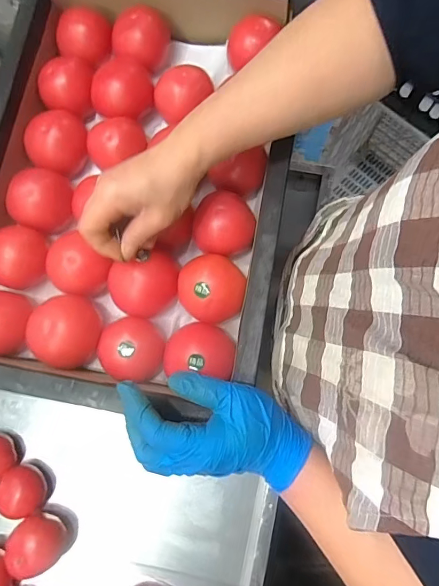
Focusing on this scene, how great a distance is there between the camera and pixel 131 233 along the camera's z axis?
380 millimetres

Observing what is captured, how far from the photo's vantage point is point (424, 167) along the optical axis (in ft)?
0.82

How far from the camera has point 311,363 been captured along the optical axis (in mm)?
356

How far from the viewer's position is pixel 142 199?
0.35 meters

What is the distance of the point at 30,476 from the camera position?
594 mm

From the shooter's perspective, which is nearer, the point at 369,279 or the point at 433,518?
the point at 433,518

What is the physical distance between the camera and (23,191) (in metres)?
0.44

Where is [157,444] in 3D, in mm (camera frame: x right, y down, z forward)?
(-48, 117, 321)

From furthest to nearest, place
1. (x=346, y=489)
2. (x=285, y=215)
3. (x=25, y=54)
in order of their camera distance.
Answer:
(x=285, y=215)
(x=25, y=54)
(x=346, y=489)

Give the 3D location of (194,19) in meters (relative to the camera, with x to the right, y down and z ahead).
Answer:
(-0.031, -0.339, 0.500)

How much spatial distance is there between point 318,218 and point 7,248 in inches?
13.33

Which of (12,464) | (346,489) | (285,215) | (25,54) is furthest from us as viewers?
(285,215)

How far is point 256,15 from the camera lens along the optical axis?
1.516ft

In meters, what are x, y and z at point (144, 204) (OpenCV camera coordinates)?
(-0.065, -0.077, 0.354)

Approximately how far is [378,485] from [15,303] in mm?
383

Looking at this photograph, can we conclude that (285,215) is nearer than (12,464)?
No

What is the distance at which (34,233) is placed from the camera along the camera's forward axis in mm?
451

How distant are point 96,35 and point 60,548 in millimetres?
672

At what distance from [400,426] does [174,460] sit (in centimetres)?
17.3

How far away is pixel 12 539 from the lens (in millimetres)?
552

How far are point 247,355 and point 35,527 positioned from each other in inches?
16.50

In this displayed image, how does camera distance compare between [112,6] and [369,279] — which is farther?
[112,6]

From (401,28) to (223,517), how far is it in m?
0.62
